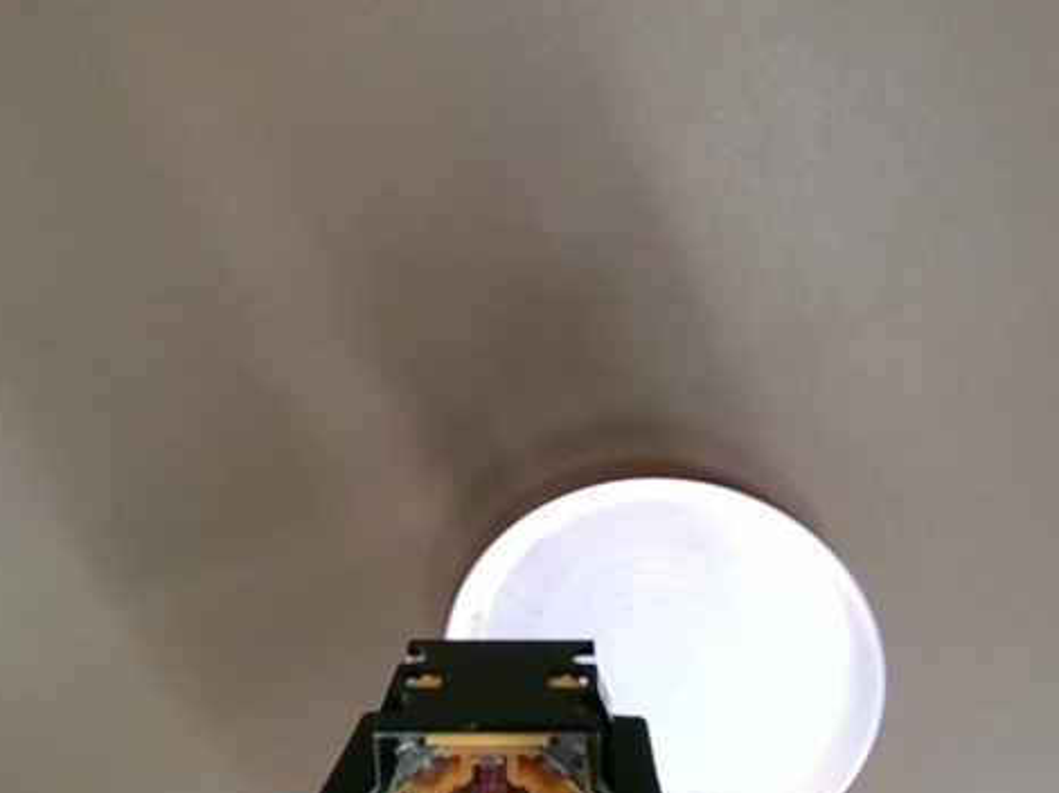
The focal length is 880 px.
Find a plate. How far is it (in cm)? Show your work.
Pixel: (708, 638)
Edge pixels: (532, 513), (866, 757)
Apparent size = sqrt((866 - 532)^2 + (757 - 513)^2) = 414 px
Actual size: about 17.4 cm
Depth = focal length * actual size / apparent size = 880 * 17.4 / 414 = 37.0 cm
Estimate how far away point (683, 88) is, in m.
0.318
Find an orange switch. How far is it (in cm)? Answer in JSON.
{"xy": [490, 791], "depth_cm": 12.9}
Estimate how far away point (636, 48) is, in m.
0.316
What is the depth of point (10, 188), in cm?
36.2
